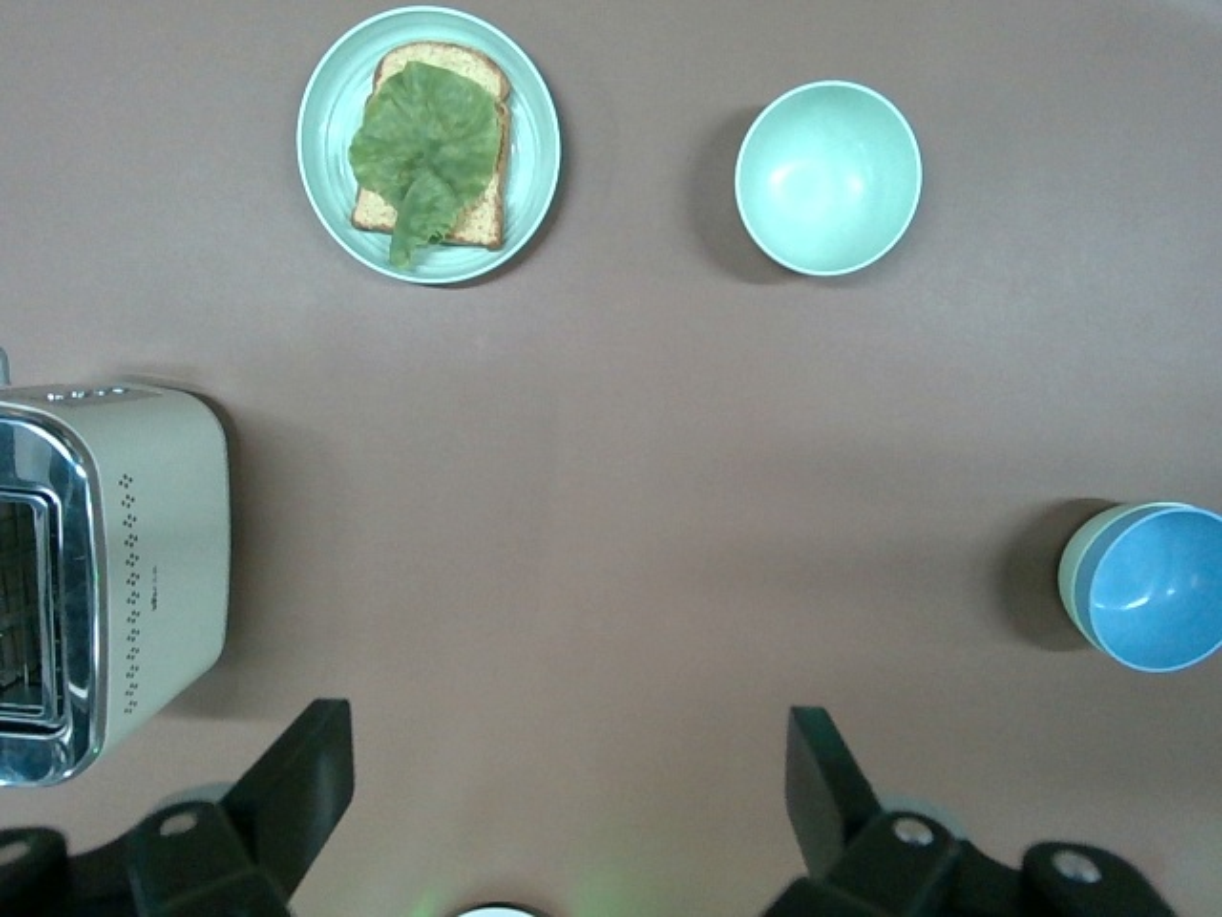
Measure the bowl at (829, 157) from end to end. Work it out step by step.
Real size ~ 13.6 cm
Opposite edges: (828, 81), (828, 274)
Size in the image = 274 - 81 = 193 px
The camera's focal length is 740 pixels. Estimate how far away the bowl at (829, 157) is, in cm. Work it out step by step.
Depth = focal length * real size / size in the image = 740 * 13.6 / 193 = 52.1 cm
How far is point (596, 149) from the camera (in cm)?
57.9
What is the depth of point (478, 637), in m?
0.646
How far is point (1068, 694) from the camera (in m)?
0.655
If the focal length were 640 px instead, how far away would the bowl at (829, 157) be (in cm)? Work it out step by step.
Depth = focal length * real size / size in the image = 640 * 13.6 / 193 = 45.1 cm
